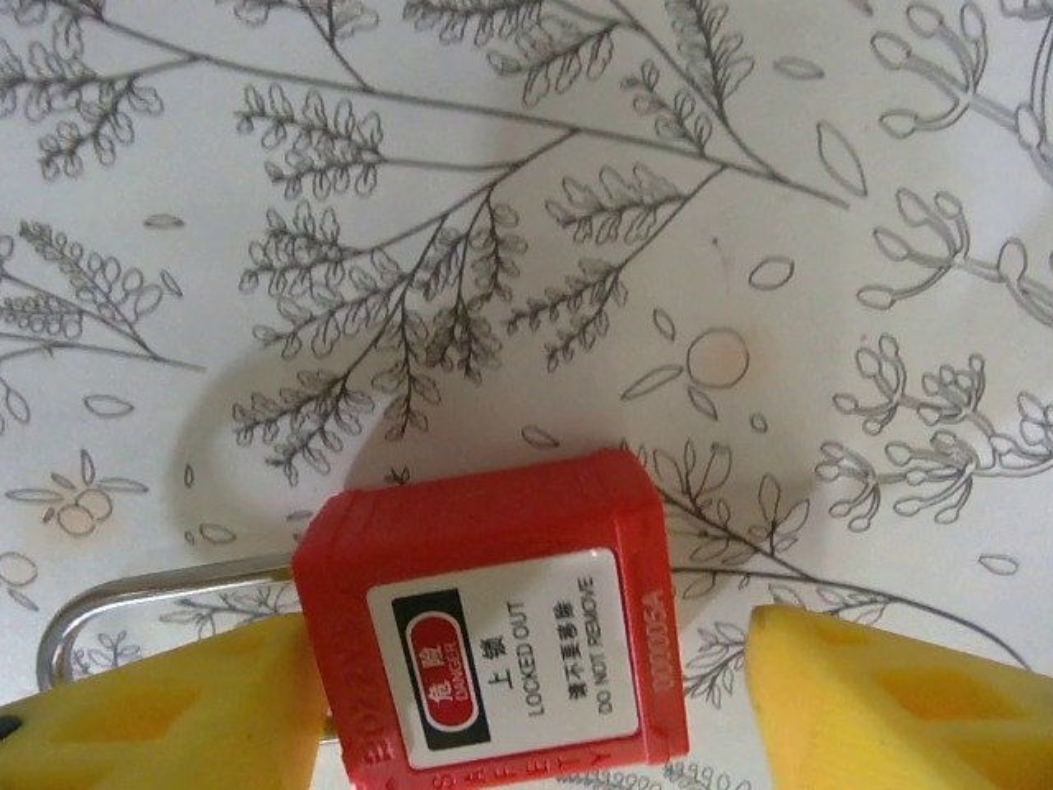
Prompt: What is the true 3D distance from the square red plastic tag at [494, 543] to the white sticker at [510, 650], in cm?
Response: 1.4

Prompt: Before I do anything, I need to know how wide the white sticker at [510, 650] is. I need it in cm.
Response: 3.0

